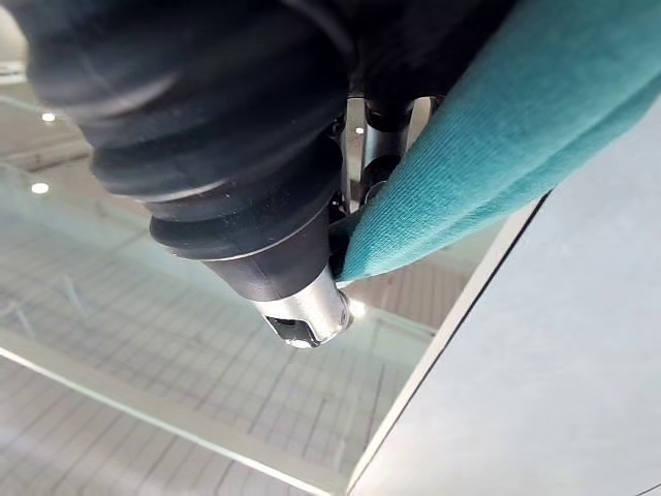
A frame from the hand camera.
**Question:** Determine the distance from the surface at (317, 290) to the surface at (291, 243). (Unit: cm) Answer in a sentence.
**Answer:** That's roughly 1.8 cm.

**Question:** Find the cloth. Give the pixel, then the depth in cm. It may not be in the frame, in which case answer absent.
**Answer:** (486, 165), 5.0 cm

